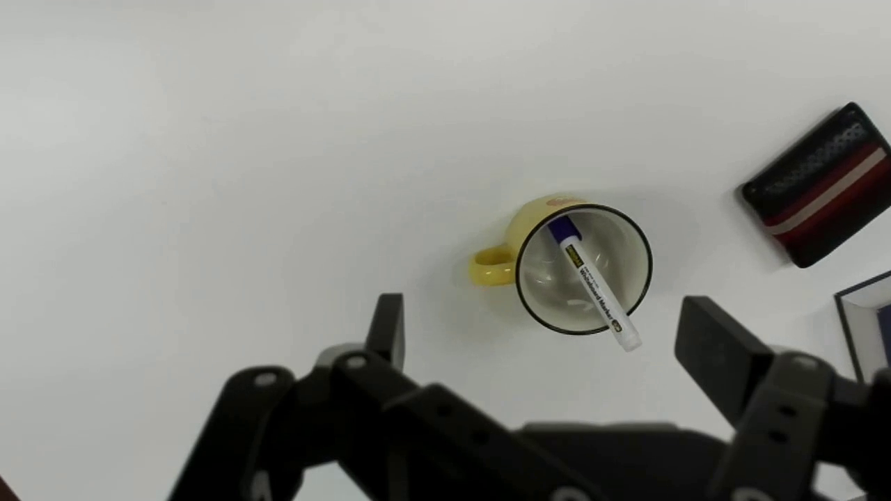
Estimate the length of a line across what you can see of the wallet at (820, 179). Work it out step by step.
Physical span ≈ 8.9 cm
Opposite edges: (793, 144), (860, 230)
Span in pixels = √((860 - 793)² + (230 - 144)²) = 109 px
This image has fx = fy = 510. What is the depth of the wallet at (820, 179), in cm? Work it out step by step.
Depth = focal length · physical span / span in pixels = 510 · 8.9 / 109 = 41.6 cm
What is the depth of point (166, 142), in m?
0.406
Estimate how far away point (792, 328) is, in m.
0.467
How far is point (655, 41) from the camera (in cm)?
39.5
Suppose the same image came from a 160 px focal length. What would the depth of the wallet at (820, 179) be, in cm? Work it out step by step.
Depth = focal length · physical span / span in pixels = 160 · 8.9 / 109 = 13.1 cm
